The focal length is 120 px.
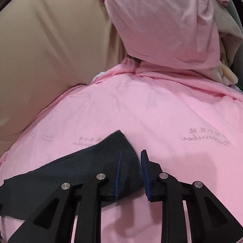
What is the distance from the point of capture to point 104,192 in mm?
68

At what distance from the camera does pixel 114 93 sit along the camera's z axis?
345 millimetres

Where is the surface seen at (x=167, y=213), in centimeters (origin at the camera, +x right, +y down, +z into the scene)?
(2.3, 4.9, 4.4)

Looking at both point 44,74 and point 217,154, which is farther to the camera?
point 44,74

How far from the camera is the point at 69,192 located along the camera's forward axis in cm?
6.2

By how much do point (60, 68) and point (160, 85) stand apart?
1.344ft

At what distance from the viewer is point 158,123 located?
0.652 ft

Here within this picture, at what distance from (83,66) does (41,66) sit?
0.645ft

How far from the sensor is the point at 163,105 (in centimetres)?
22.8

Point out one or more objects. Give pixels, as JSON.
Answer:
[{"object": "pants", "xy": [118, 147]}]

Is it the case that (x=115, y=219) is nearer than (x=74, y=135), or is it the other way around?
(x=115, y=219)

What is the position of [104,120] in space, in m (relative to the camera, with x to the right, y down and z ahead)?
(-0.040, -0.002, 0.274)

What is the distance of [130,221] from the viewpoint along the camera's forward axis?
10.5 cm

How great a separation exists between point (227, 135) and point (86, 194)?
234 mm

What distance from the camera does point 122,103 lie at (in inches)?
11.45

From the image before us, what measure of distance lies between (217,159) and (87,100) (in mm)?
394

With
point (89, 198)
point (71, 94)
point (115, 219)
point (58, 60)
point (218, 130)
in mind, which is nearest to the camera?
point (89, 198)

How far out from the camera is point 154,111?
225 millimetres
